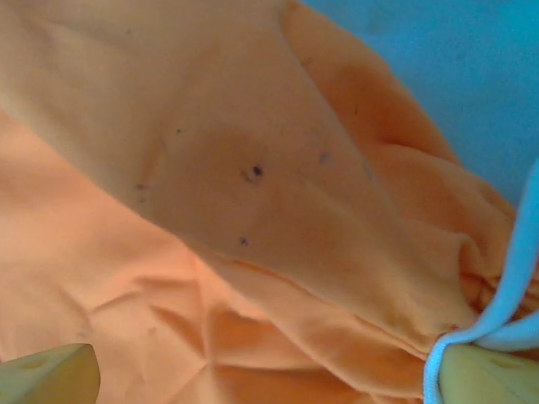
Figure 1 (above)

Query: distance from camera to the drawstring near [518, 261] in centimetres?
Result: 8.4 centimetres.
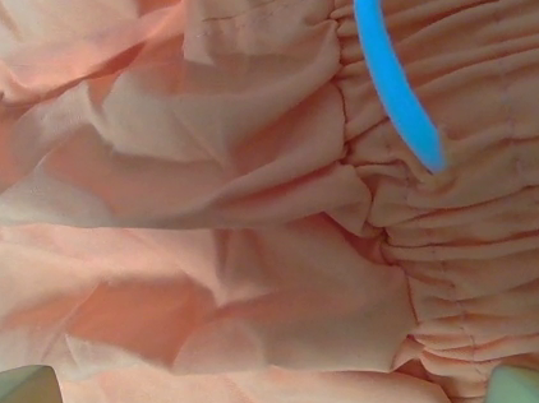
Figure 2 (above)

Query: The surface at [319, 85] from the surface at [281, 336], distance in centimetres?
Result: 5.1 centimetres.
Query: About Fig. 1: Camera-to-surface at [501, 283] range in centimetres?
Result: 8.6 centimetres.
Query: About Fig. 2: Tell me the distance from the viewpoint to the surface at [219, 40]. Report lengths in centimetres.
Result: 10.8 centimetres.
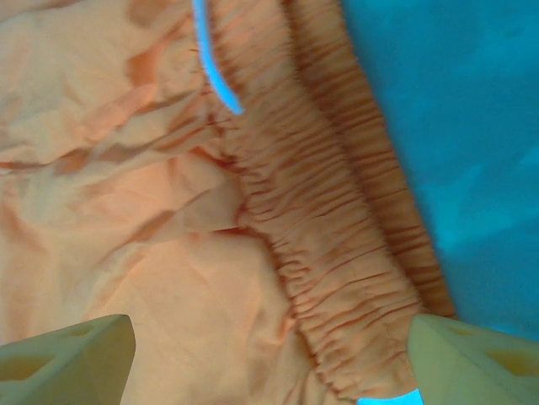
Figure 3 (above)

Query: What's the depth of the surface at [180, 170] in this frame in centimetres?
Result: 14.9 centimetres.
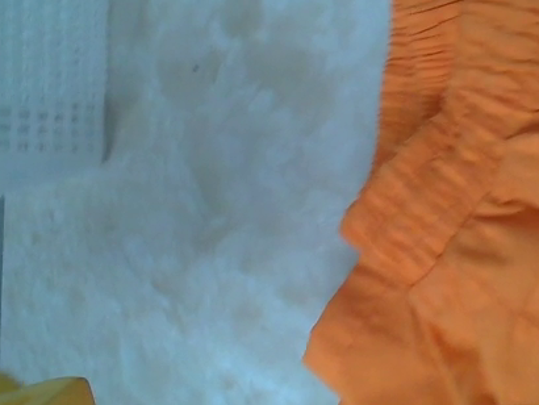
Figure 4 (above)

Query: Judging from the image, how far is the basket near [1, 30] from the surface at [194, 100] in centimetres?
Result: 12.4 centimetres.
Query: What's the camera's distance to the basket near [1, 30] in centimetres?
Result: 34.0 centimetres.
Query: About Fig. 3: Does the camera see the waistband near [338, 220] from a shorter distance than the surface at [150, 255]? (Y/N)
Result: Y.
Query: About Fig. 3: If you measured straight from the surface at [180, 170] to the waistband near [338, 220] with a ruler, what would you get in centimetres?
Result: 7.5 centimetres.
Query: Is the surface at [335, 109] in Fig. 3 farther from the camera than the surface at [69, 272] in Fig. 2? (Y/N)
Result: N.
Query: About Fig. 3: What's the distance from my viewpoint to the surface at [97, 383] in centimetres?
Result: 7.5 centimetres.
